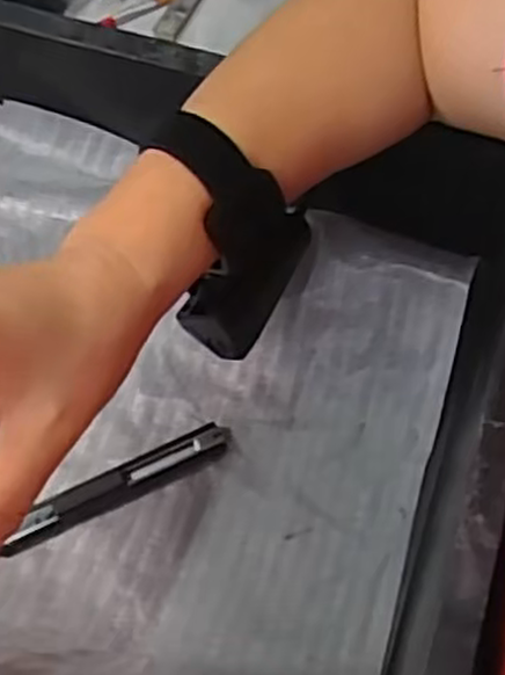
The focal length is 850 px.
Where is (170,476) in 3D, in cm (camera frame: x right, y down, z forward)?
(-4.0, 6.8, 42.4)

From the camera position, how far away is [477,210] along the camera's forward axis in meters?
0.446

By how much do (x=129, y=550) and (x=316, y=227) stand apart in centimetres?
18.1

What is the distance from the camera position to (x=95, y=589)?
0.399 metres

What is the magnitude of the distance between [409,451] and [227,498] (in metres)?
0.092

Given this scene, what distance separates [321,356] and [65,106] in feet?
0.678

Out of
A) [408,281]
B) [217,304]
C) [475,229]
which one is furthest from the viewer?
[475,229]

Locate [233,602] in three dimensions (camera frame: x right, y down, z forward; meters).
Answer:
(-0.008, 0.119, 0.391)

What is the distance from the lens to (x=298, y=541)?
16.04 inches

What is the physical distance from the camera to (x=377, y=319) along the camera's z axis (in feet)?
1.374

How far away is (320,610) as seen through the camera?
1.275 ft

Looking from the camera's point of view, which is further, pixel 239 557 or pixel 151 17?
pixel 151 17

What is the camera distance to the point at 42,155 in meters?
0.498

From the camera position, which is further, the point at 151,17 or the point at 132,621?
the point at 151,17

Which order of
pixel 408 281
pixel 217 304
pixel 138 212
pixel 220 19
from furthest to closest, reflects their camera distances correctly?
1. pixel 220 19
2. pixel 408 281
3. pixel 217 304
4. pixel 138 212

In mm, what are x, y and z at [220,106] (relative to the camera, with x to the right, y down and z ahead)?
(-13, -95, 347)

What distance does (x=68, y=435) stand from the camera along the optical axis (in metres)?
0.277

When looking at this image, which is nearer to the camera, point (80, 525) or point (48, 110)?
point (80, 525)

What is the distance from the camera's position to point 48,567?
0.406 meters

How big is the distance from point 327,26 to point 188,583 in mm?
251

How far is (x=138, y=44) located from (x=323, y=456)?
231 mm

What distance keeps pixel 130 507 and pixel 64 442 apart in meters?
0.152

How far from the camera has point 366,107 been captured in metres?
0.349
